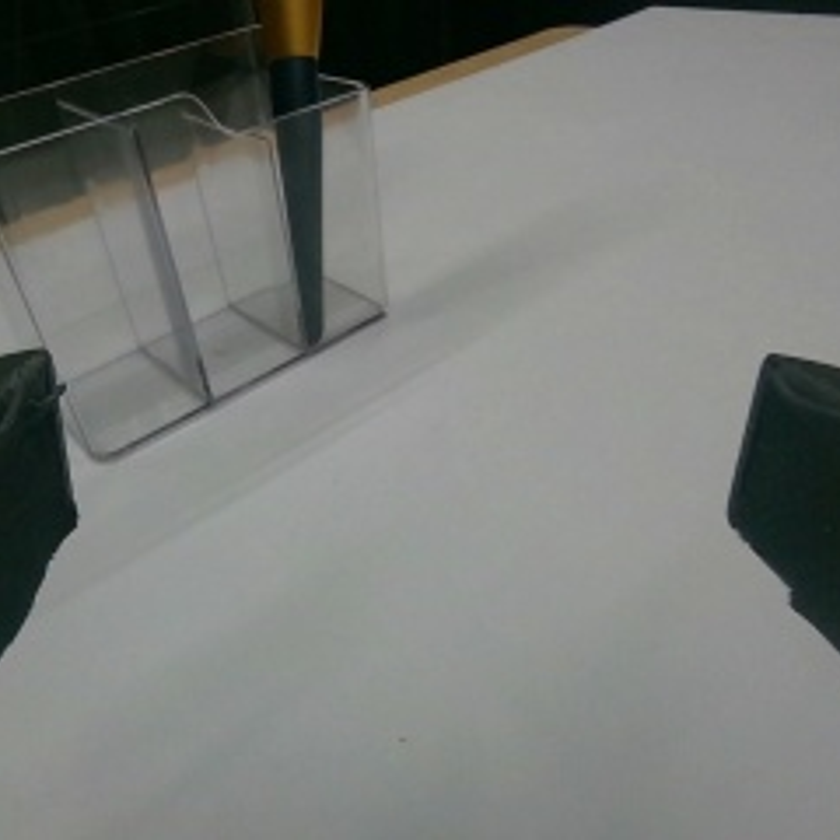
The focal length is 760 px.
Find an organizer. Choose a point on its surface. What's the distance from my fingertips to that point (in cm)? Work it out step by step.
Where the fingertips would meet: pixel (380, 387), depth ≈ 10.8 cm
Organizer: pixel (113, 169), depth ≈ 20.9 cm
Forward = object depth - fingertip depth = 20.9 - 10.8 = 10.1 cm
Right of the fingertips ≈ -6.9 cm
Down from the fingertips ≈ -6.4 cm
Straight-line distance = √(forward² + right² + down²) = √(10.1² + (-6.9)² + (-6.4)²) = 13.8 cm
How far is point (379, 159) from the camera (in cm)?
44.7
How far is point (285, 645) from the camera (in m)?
0.182
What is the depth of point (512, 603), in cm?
18.3
